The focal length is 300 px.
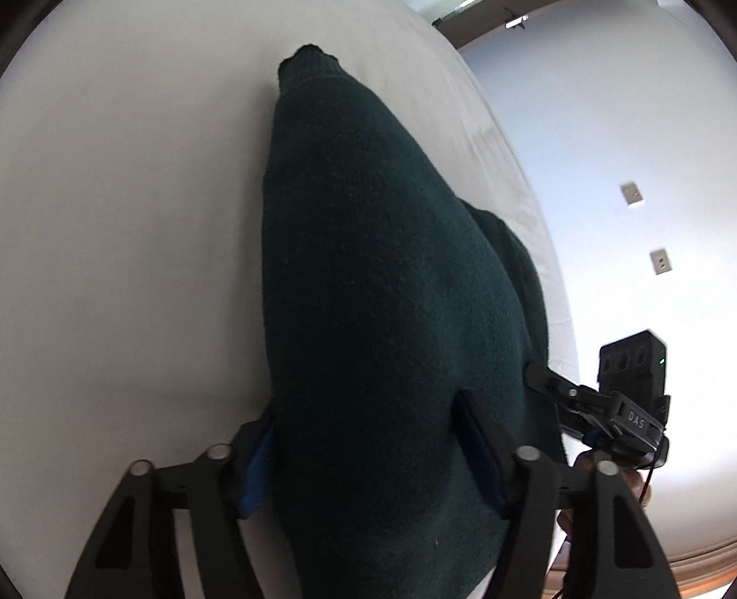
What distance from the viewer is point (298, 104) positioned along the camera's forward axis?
0.12 m

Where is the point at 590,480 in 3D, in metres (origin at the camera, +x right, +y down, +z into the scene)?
(0.067, 0.053, 0.057)

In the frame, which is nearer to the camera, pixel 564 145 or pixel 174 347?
pixel 174 347

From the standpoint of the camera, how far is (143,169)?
0.09 m

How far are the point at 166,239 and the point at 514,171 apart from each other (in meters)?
0.57

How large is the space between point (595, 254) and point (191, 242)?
143.1 centimetres

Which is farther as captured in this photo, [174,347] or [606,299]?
[606,299]

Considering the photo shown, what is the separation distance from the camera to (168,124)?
0.10 m

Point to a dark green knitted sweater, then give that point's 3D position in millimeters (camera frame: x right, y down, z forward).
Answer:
(372, 223), at (1, -27, 101)

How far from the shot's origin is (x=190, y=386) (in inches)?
3.61

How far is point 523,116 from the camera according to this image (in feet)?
4.16

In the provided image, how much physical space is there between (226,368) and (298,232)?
5.8 centimetres

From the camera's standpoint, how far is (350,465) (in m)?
0.08

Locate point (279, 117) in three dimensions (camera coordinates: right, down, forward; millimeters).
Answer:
(-46, -95, 127)

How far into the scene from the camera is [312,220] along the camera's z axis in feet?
0.33

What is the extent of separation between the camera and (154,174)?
0.10 metres

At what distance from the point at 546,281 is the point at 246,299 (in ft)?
1.39

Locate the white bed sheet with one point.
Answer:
(107, 223)

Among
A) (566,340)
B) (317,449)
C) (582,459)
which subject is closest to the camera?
(317,449)
